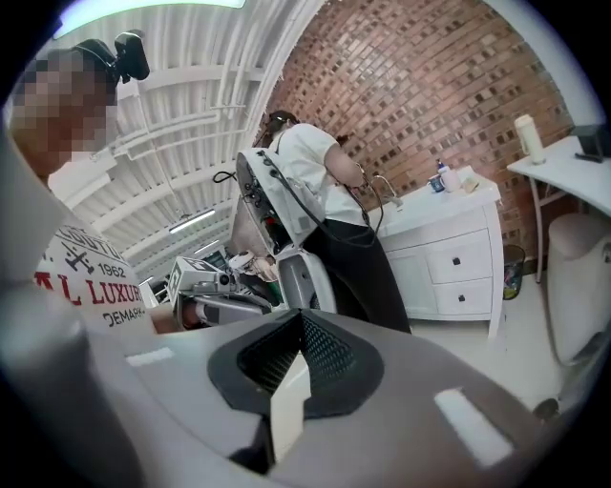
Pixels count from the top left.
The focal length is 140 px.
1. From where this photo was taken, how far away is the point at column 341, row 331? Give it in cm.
About 6.4 centimetres.
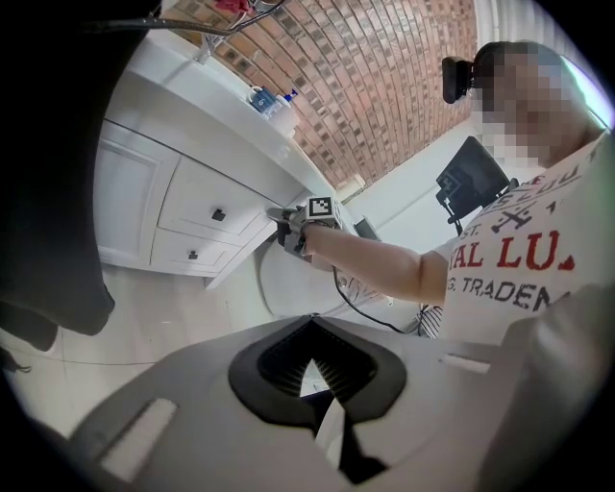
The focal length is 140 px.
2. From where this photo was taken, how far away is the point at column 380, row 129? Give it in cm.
About 90.9 centimetres.
